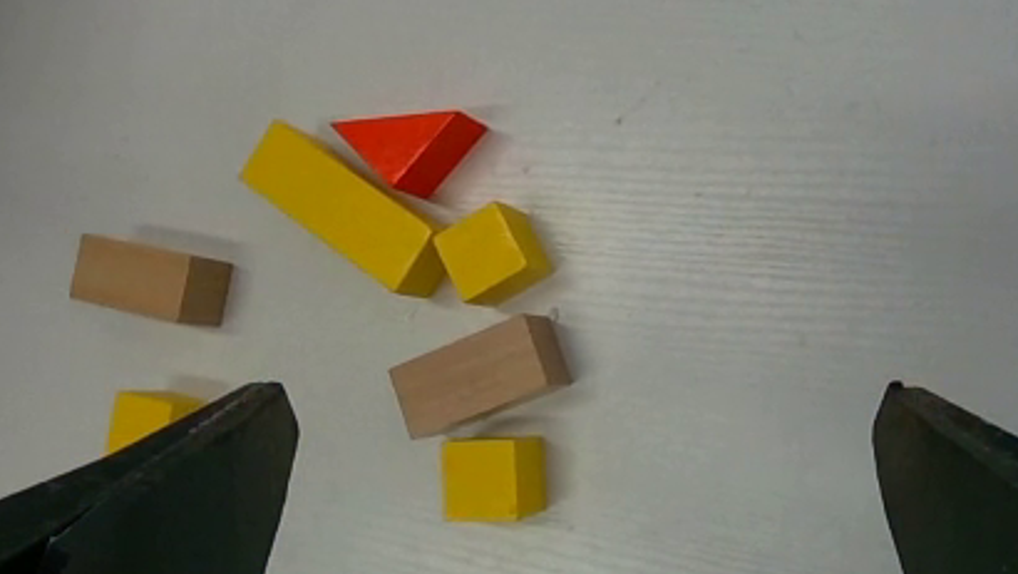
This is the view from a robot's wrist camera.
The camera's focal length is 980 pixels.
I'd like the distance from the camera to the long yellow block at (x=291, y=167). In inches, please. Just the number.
13.1

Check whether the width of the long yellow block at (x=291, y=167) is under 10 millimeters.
Nope

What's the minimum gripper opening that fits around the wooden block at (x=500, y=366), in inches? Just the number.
0.9

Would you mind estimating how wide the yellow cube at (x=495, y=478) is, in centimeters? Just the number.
3.2

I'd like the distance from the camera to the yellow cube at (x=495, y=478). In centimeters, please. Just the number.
29.9

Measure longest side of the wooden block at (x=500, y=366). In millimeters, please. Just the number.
53

